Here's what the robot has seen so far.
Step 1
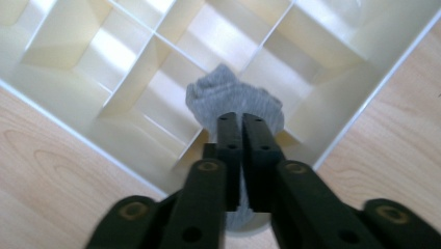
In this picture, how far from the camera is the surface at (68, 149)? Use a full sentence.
In camera coordinates, the surface at (68, 149) has a depth of 0.193 meters.
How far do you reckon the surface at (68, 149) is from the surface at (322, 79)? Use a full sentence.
The segment joining the surface at (68, 149) and the surface at (322, 79) has a length of 0.220 meters.
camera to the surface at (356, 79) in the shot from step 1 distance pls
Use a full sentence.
Looking through the camera, the surface at (356, 79) in the shot from step 1 is about 0.134 meters away.
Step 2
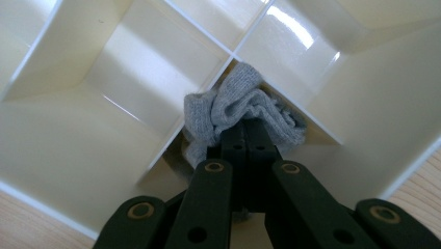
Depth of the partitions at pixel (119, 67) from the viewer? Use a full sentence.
From where the picture was taken, the partitions at pixel (119, 67) are about 0.125 meters away.
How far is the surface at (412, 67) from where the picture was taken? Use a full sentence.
The surface at (412, 67) has a depth from the camera of 0.087 meters.
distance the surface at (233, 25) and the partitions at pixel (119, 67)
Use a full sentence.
In the real scene, the surface at (233, 25) and the partitions at pixel (119, 67) are separated by 0.067 meters, point to point.
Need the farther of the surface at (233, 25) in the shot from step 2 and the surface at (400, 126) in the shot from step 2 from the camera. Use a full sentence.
Comparing the surface at (233, 25) in the shot from step 2 with the surface at (400, 126) in the shot from step 2, the object at greater depth is the surface at (233, 25) in the shot from step 2.
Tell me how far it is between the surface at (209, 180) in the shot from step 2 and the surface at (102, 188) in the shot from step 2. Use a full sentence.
A straight line from the surface at (209, 180) in the shot from step 2 to the surface at (102, 188) in the shot from step 2 would be 0.042 meters long.
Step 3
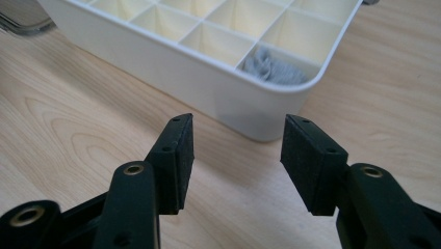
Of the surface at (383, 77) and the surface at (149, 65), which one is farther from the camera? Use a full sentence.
Out of the surface at (149, 65) and the surface at (383, 77), the one further from the camera is the surface at (383, 77).
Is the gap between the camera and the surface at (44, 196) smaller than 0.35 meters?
yes
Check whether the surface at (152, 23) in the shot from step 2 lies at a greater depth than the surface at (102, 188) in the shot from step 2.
yes
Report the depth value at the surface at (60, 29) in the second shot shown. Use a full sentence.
The distance between the lens and the surface at (60, 29) in the second shot shown is 0.082 meters.
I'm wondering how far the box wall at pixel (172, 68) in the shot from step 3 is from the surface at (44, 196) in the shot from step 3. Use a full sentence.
As the crow flies, the surface at (44, 196) in the shot from step 3 to the box wall at pixel (172, 68) in the shot from step 3 is 0.140 meters.
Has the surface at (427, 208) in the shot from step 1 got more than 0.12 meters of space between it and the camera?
yes
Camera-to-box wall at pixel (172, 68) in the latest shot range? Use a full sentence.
The distance from the camera to the box wall at pixel (172, 68) in the latest shot is 0.170 meters.
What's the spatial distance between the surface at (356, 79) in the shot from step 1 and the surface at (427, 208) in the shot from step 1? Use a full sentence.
The surface at (356, 79) in the shot from step 1 and the surface at (427, 208) in the shot from step 1 sit about 0.159 meters from each other.
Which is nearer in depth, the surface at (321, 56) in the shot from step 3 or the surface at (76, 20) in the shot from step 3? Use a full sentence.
For the surface at (321, 56) in the shot from step 3 versus the surface at (76, 20) in the shot from step 3, closer to the camera is the surface at (76, 20) in the shot from step 3.
